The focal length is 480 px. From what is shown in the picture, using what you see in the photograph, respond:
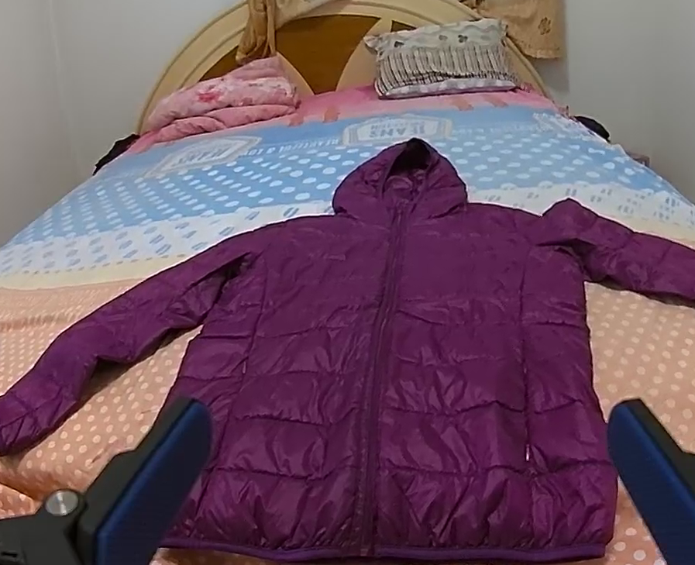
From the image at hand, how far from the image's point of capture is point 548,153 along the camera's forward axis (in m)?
0.971

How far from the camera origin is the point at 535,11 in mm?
1721

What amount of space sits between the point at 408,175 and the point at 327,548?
0.677 metres

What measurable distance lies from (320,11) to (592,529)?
6.793 feet

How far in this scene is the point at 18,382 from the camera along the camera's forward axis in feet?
1.657

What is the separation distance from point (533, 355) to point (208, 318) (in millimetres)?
376

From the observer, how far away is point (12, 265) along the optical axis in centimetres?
86.1

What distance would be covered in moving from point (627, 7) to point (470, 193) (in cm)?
170.1

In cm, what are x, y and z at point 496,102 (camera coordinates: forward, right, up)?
(148.5, 49.5, 61.2)

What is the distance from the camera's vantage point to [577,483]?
29.6cm

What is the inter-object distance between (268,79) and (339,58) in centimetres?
38.9

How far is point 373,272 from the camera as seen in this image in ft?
1.963

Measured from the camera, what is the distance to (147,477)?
0.083 metres

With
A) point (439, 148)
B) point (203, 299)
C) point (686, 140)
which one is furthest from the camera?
point (686, 140)

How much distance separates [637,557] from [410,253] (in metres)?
0.460

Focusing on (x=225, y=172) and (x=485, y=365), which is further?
(x=225, y=172)

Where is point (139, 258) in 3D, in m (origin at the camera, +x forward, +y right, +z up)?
(0.777, -0.365, 0.039)

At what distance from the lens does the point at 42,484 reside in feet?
1.333

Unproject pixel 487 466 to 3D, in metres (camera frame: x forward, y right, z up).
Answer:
(0.328, 0.102, -0.139)

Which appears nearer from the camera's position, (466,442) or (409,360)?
(466,442)

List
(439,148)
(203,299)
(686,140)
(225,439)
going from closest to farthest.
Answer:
1. (225,439)
2. (203,299)
3. (439,148)
4. (686,140)

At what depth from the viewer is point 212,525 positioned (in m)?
0.337
